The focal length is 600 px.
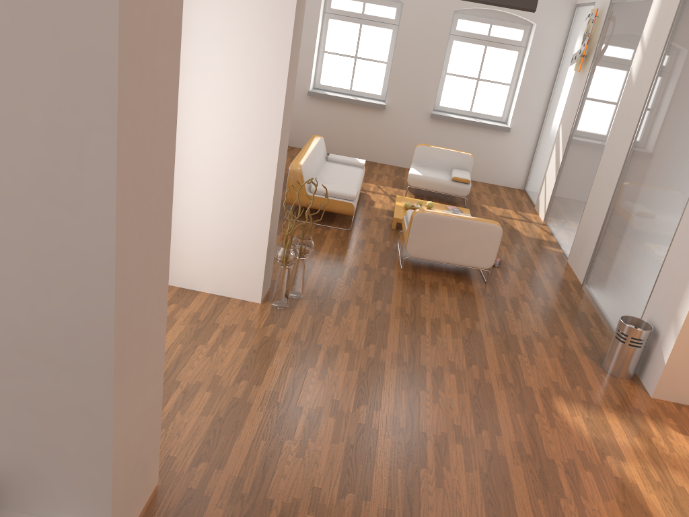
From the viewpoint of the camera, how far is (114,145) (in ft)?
6.16

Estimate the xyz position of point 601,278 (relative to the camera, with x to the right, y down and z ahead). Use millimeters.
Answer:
(2624, 202, 6084)

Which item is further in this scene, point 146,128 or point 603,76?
point 603,76

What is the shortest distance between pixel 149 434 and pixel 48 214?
1217 mm

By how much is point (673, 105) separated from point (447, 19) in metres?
5.06

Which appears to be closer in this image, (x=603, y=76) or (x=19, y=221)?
(x=19, y=221)

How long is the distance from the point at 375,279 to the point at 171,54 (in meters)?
3.89

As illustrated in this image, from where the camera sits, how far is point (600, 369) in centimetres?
487

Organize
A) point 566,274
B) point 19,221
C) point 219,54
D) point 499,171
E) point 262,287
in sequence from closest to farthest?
point 19,221 → point 219,54 → point 262,287 → point 566,274 → point 499,171

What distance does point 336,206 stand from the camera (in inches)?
270

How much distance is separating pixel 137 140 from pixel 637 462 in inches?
141

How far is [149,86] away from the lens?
2.02 meters

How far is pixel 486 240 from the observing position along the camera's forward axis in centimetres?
594

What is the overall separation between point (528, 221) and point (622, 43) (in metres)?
2.64

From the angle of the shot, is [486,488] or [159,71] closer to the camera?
[159,71]

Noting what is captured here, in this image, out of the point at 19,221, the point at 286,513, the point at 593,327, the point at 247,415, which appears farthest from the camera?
the point at 593,327

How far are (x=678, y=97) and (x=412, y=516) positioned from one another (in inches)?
168

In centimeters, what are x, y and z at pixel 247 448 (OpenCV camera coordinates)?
(-54, 107, 337)

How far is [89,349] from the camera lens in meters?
2.17

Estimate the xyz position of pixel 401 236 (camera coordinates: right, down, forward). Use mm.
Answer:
(674, -259, 7076)

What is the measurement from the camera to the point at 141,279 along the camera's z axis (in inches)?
90.2

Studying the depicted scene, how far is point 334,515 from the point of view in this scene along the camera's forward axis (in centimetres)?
302

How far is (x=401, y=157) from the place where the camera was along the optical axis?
408 inches
